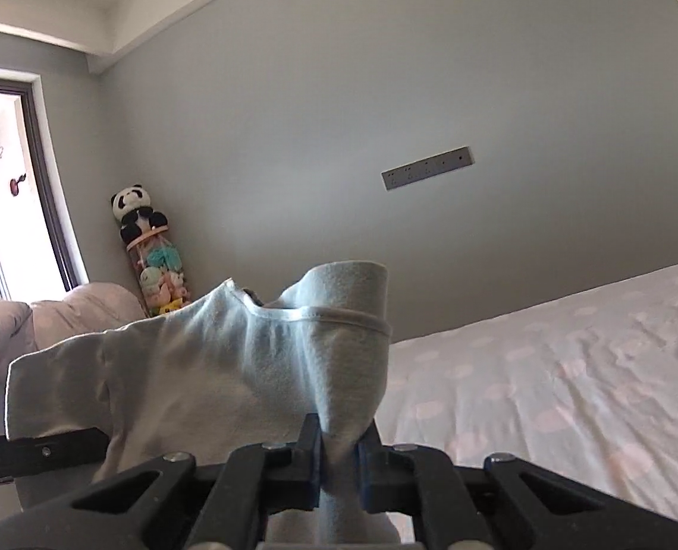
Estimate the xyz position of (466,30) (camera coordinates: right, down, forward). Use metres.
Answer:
(0.616, -1.218, 1.894)

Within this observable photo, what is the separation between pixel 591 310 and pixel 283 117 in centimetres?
173.1

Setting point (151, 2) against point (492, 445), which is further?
point (151, 2)

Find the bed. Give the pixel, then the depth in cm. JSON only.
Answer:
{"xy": [616, 388], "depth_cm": 63.6}

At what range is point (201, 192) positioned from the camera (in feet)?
7.71

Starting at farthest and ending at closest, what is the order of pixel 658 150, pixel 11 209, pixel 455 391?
pixel 11 209
pixel 658 150
pixel 455 391

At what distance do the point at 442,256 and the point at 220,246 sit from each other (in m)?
1.17

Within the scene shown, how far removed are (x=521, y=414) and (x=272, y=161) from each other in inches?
73.47

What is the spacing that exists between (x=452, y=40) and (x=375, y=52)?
0.39m

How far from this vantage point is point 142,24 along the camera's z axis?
2.19 m

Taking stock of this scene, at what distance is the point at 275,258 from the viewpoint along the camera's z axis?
7.544 feet

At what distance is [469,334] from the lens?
4.032ft

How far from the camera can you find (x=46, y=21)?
1767 mm

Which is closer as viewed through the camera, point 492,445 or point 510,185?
point 492,445

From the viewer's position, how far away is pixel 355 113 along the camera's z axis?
209.4 centimetres

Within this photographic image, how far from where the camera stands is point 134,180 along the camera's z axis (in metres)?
2.45

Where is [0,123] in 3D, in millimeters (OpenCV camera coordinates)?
(-2436, -1174, 2403)

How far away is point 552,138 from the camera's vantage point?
1.86 metres

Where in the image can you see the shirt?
[207,370]
